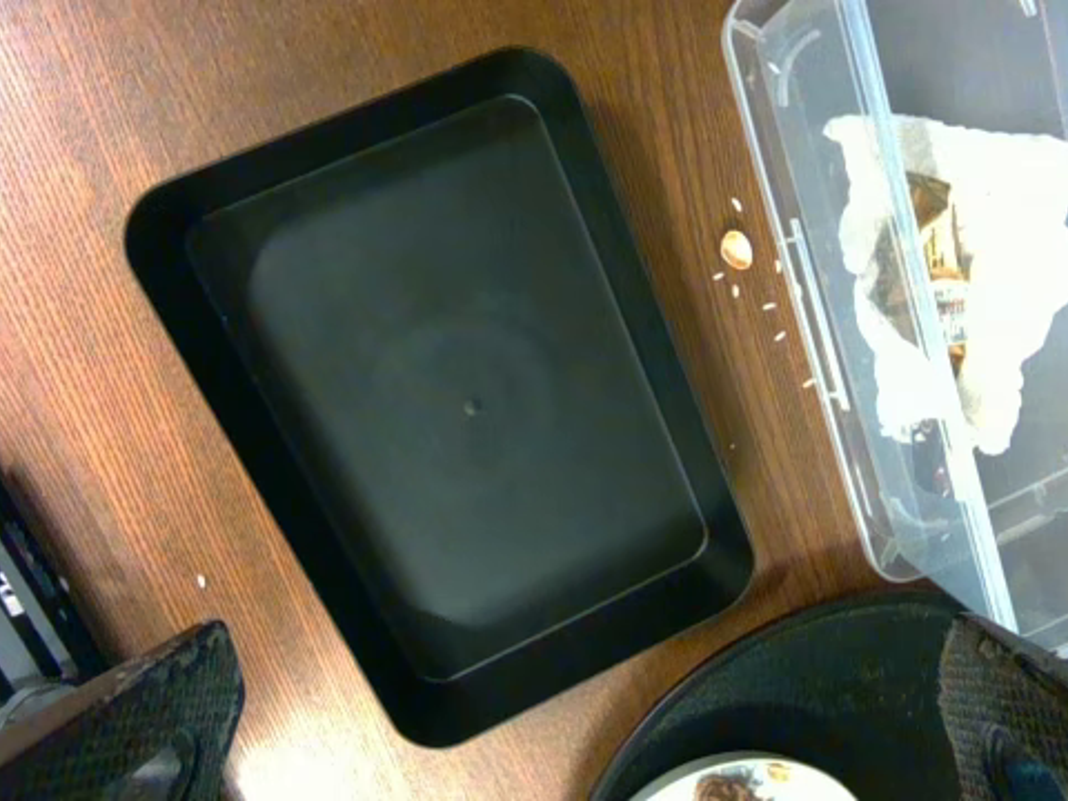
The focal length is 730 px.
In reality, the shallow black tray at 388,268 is 199 millimetres wide.
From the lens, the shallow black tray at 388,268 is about 328 millimetres away.
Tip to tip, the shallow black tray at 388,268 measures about 281 millimetres.
